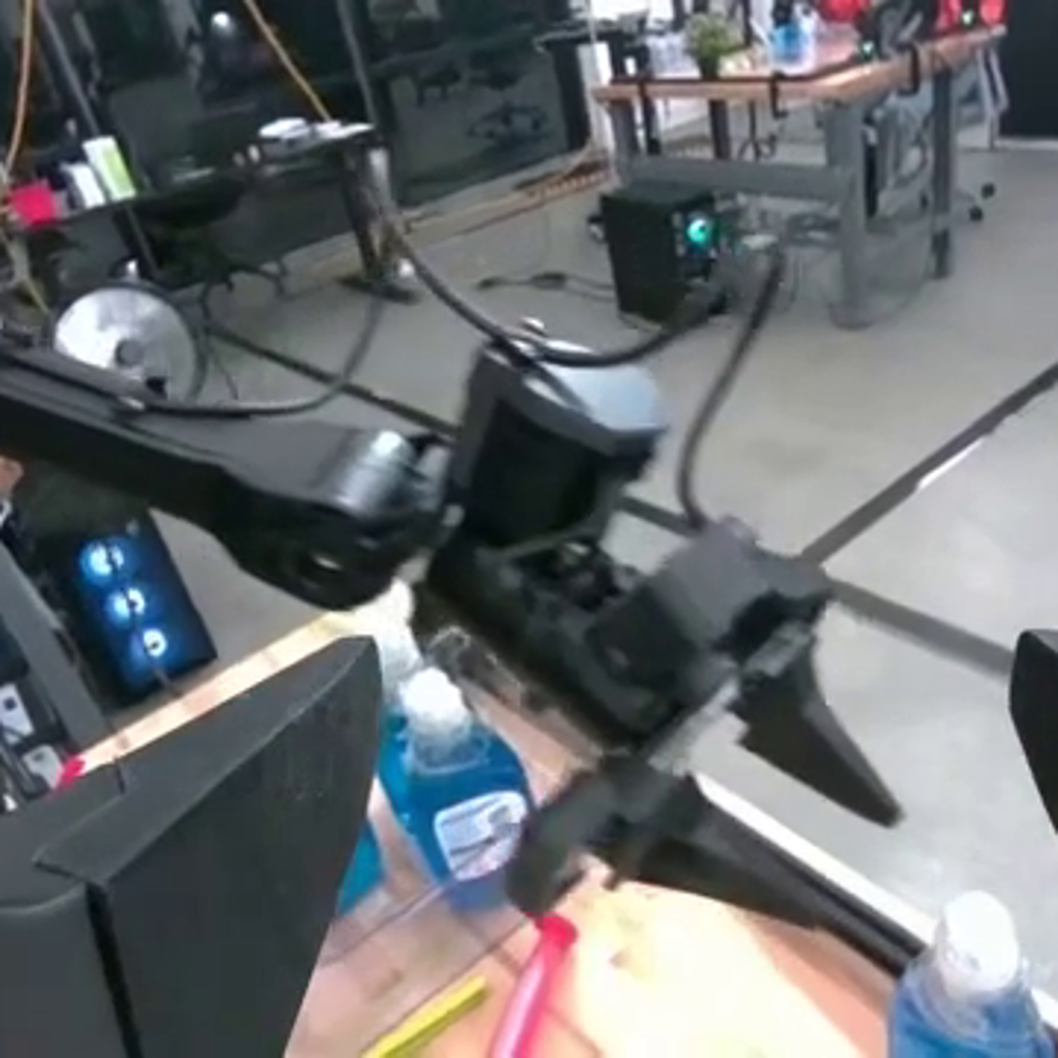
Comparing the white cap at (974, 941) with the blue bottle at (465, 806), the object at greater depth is the blue bottle.
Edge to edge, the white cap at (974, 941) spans 0.031 m.
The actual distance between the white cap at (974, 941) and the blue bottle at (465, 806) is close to 0.306 m.
